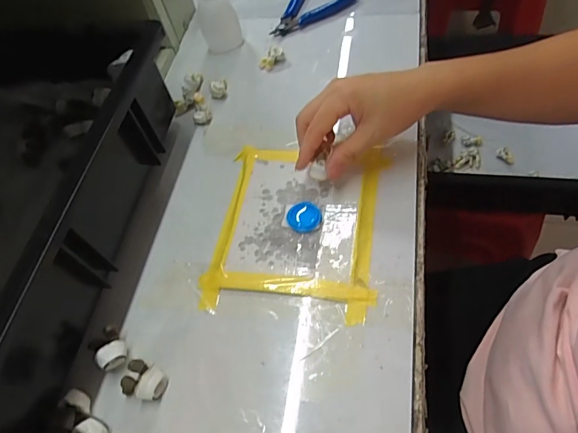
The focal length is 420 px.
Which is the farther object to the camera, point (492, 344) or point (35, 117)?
point (35, 117)

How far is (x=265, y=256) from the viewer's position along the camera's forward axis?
0.361 metres

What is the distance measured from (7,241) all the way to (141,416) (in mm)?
206

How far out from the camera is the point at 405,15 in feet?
1.730

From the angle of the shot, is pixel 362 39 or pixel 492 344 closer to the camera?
pixel 492 344

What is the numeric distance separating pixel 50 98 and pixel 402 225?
0.392 metres

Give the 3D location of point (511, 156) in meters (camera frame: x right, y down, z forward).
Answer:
(0.346, -0.093, 0.645)

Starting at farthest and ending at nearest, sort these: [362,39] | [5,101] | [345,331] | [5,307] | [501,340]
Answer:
[362,39]
[5,101]
[501,340]
[345,331]
[5,307]

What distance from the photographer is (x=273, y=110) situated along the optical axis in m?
0.479

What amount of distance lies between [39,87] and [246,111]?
8.62 inches

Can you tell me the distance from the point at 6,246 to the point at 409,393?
0.358 metres

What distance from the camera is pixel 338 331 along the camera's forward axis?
317 millimetres

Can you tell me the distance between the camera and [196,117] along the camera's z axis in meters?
0.462

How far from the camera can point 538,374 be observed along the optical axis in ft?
1.108

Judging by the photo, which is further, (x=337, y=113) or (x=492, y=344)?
(x=492, y=344)

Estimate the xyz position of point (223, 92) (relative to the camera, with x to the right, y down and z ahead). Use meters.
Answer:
(-0.074, -0.141, 0.483)

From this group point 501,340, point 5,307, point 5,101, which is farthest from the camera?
point 5,101

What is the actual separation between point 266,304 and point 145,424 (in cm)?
11.9

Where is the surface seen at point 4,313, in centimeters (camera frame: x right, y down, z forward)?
(-16.7, 5.7, 25.5)

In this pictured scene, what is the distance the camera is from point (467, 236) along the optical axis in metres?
0.664

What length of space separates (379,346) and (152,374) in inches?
6.50

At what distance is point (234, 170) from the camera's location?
1.391 feet

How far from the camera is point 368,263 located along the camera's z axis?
0.342 metres
